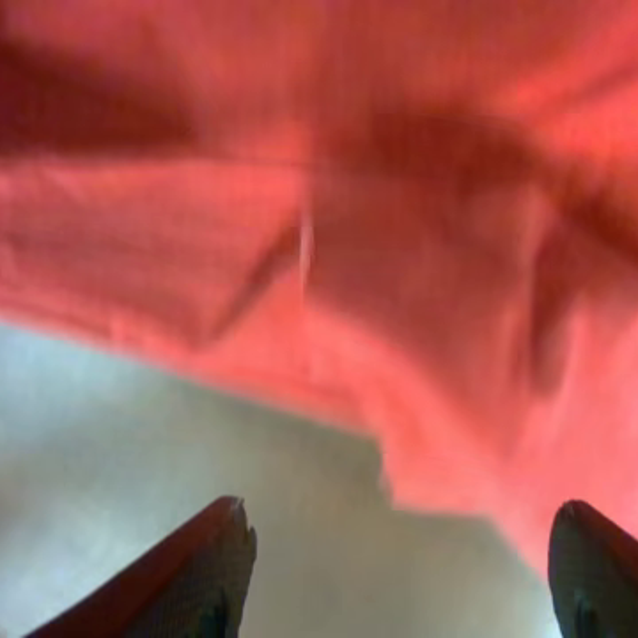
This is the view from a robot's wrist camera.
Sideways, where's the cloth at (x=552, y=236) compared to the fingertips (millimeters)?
right 49 mm

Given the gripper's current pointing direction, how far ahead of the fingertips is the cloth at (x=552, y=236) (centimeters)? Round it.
11 cm

